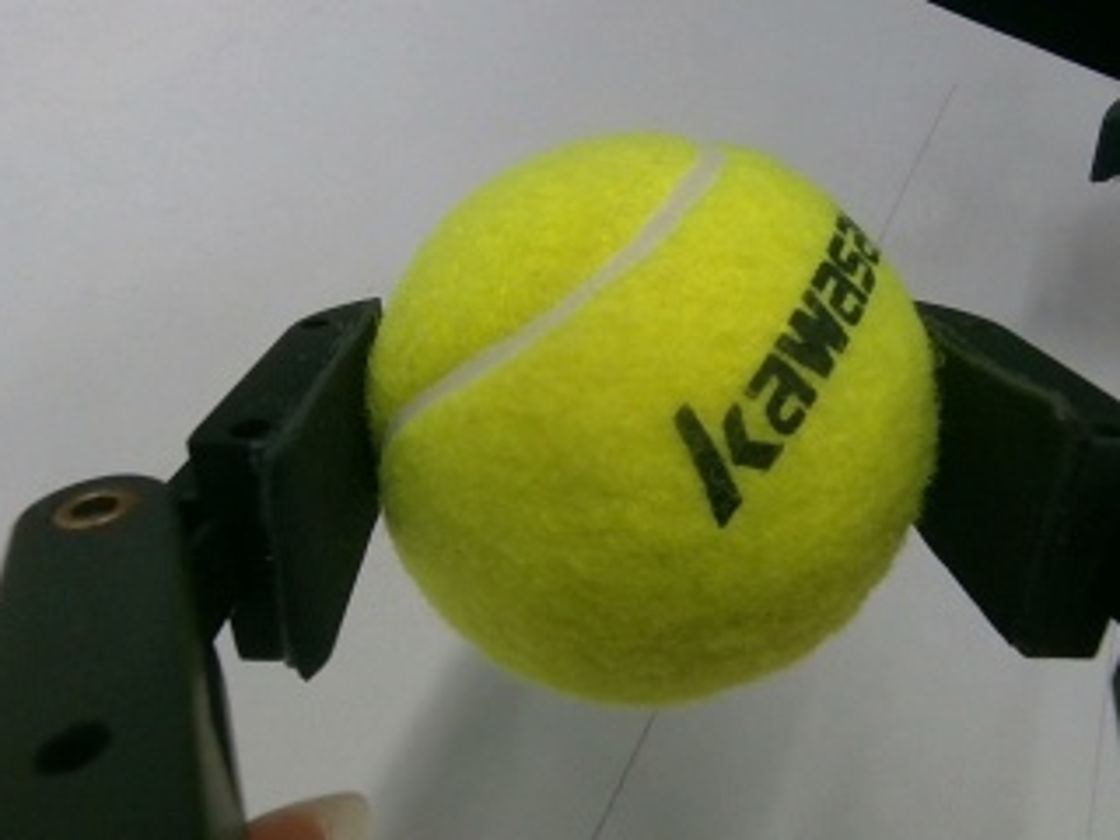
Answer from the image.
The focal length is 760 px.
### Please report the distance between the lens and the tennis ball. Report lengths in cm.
Roughly 7.4 cm from the viewpoint.

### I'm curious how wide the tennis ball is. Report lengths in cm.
Just about 6.3 cm.

